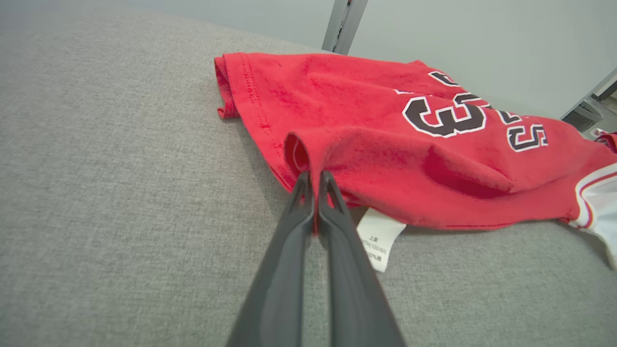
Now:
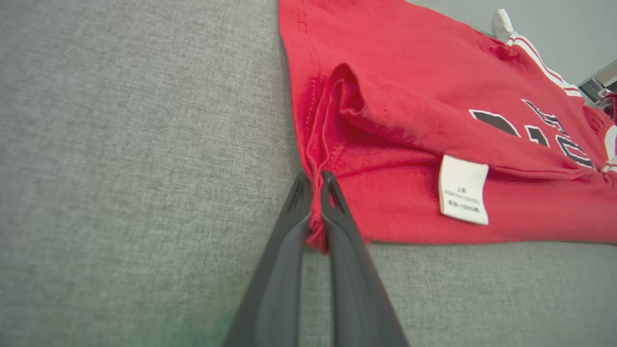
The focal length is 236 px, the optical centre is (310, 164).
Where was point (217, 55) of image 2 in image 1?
[214, 235]
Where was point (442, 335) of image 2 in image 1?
out of view
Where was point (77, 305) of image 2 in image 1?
out of view
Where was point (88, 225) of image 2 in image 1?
out of view
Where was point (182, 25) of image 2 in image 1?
[181, 208]
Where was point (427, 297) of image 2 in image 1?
out of view
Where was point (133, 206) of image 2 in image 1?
out of view
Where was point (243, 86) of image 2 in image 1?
[240, 266]
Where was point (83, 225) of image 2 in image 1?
out of view
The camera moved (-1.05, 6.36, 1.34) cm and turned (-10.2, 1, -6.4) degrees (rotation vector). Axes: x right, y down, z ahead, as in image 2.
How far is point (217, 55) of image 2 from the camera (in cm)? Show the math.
In image 1: (214, 235)
Lens distortion: small
With the camera's turn undone = (214, 235) rotated by (10.2, -1, 6.4) degrees = (208, 181)
Shift in y = 181 - 55 = 126 px
Pixels from centre = 181 - 164 = 17 px
Depth = (focal length * move down - pixels from centre * move ahead) / shift = (236 * 6.36 - 17 * 1.34) / 126 = (1500.96 - 22.78) / 126 = 1478.18 / 126 = 11.7 cm
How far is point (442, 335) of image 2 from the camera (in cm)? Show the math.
In image 1: out of view, so can't triangulate
Depth ~ 9.9 cm
